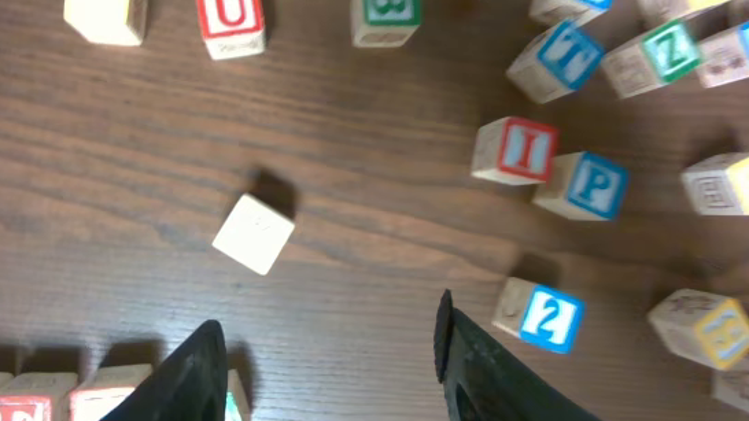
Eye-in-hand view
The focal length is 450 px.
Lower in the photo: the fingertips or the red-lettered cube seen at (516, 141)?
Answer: The fingertips are lower in the photo.
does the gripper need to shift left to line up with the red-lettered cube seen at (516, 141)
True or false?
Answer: false
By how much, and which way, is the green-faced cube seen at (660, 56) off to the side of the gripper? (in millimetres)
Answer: That's 187 millimetres to the right.
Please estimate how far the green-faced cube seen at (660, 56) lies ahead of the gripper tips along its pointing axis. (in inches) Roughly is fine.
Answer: 7 inches along the approach axis.
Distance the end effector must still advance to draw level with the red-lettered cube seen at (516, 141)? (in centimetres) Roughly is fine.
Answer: That'd be 15 centimetres.
